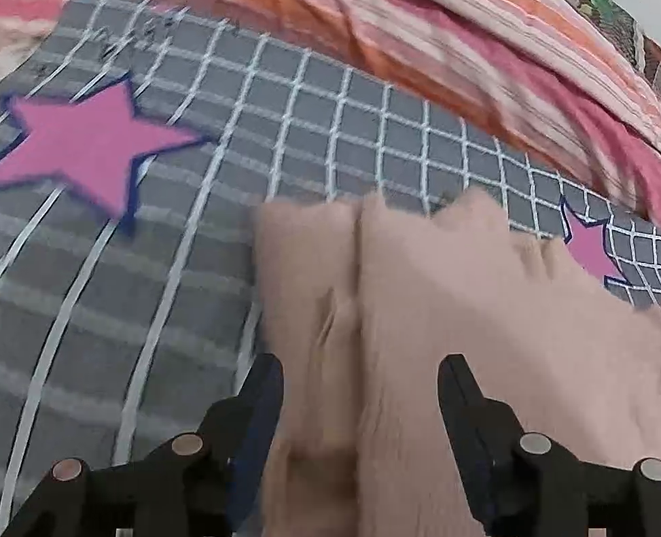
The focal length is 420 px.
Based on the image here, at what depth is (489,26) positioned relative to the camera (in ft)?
1.17

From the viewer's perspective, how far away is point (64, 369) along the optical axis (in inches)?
5.48

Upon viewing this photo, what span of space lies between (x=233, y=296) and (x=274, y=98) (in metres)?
0.21

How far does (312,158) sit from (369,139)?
0.06m

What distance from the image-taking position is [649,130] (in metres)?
0.39

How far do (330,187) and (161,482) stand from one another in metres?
0.26

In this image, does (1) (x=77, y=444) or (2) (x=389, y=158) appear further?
(2) (x=389, y=158)

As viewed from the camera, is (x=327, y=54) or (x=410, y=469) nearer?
(x=410, y=469)

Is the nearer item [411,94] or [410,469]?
[410,469]

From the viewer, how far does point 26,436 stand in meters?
0.12

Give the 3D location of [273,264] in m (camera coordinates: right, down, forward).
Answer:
(-0.028, -0.002, 0.207)

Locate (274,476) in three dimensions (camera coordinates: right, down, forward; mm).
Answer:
(-22, 77, 140)

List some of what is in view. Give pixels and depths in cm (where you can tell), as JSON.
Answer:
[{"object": "grey checked bedspread", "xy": [28, 330], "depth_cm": 14.1}, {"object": "pale pink knit garment", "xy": [548, 353]}]

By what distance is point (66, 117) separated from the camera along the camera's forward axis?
0.787ft

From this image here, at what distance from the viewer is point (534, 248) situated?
12.98 inches

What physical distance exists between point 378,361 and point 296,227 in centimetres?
9.3

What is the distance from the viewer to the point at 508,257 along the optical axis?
283 mm

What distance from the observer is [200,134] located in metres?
0.28
